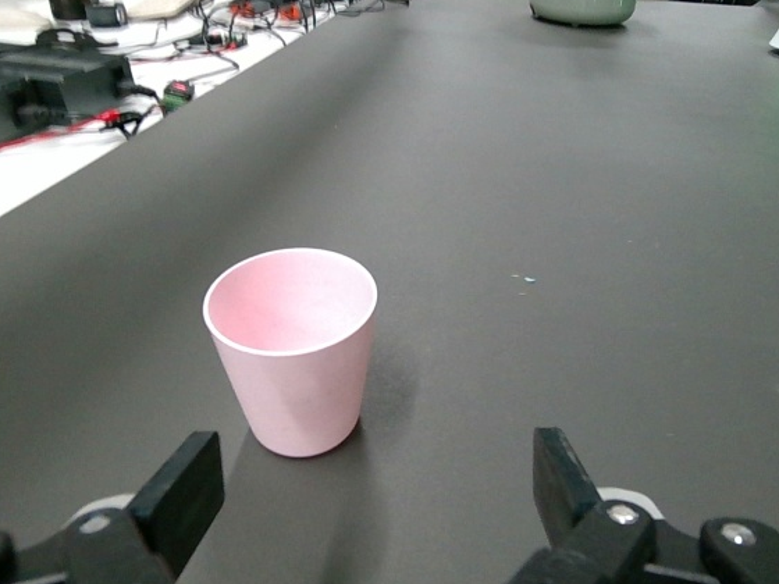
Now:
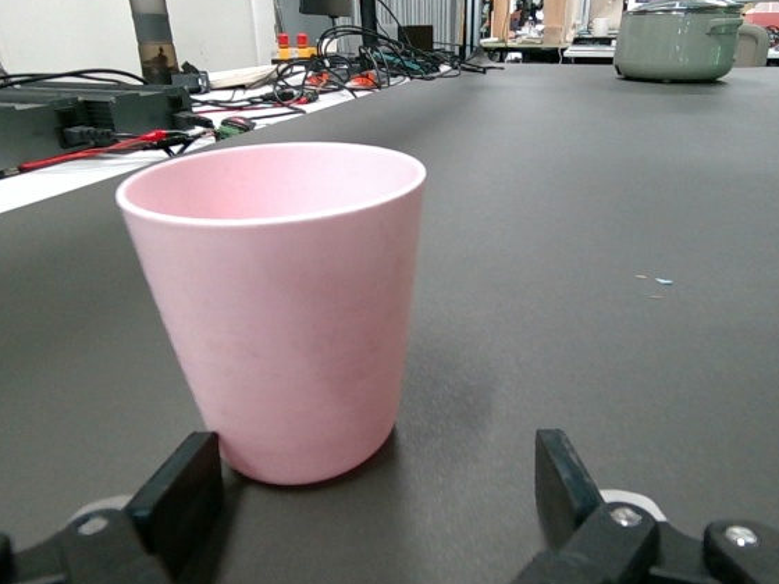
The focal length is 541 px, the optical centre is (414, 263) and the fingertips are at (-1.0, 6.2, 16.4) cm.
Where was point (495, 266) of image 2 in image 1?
[418, 269]
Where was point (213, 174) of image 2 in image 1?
[247, 288]
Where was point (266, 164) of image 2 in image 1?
[275, 275]
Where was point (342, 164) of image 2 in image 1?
[323, 278]
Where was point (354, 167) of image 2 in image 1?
[331, 282]
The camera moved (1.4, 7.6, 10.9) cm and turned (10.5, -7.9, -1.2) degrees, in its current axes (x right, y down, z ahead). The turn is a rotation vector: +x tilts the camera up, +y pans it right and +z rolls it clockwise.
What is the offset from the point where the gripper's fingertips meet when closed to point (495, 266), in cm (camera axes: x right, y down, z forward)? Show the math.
In image 1: (418, 269)
Lens distortion: small
Corrected for the turn = (418, 269) rotated by (-10.5, 7.9, 1.2) degrees = (493, 371)
Shift in y = 371 − 266 = 105 px
Pixels from centre = 371 − 263 = 108 px
Depth = (focal length × move down − pixels from centre × move ahead) / shift = (541 × 7.6 − 108 × 10.9) / 105 = (4111.6 − 1177.2) / 105 = 2934.4 / 105 = 27.9 cm
Right of the camera = (x − centre x) × depth / focal length = (495 − 414) × 27.9 / 541 = 4.2 cm
Down from the camera = (y − centre y) × depth / focal length = (266 − 263) × 27.9 / 541 = 0.2 cm
From the fingertips = (right, down, depth) − fingertips = (4.2, 0.2, 27.9) − (-1.0, 6.2, 16.4) = (5.2, -6.0, 11.5) cm
Between the fingers? no
